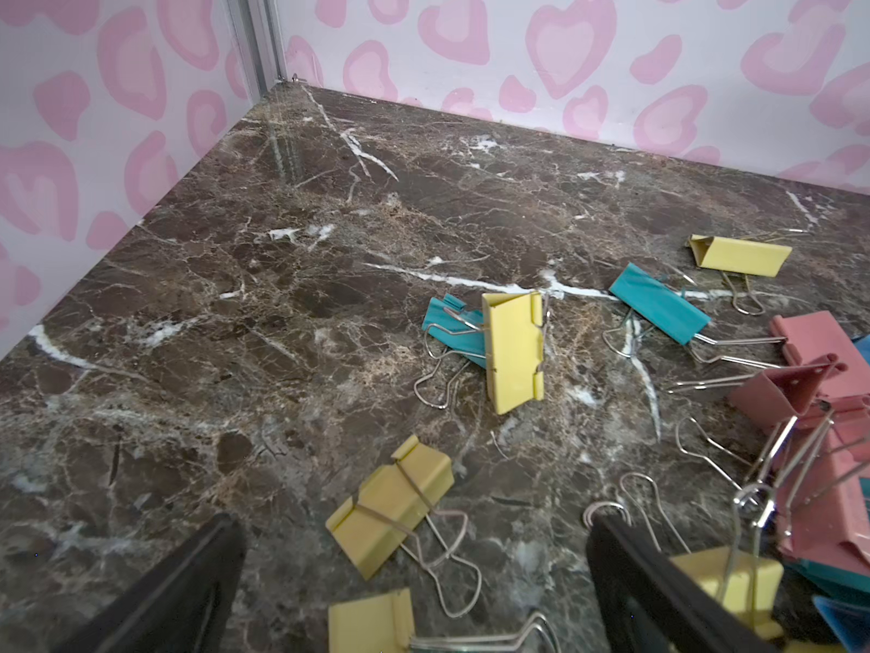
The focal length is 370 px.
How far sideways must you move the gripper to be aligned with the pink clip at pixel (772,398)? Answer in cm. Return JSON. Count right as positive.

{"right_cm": 15.7}

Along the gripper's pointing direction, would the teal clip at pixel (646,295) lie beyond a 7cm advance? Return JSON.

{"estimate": true}

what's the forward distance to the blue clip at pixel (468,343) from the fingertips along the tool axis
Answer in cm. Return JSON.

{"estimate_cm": 11.0}

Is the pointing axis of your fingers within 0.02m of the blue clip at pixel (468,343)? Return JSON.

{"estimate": false}

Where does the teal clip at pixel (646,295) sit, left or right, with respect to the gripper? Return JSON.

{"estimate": "right"}

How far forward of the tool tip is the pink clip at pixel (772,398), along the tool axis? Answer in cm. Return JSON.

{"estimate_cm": 6.7}

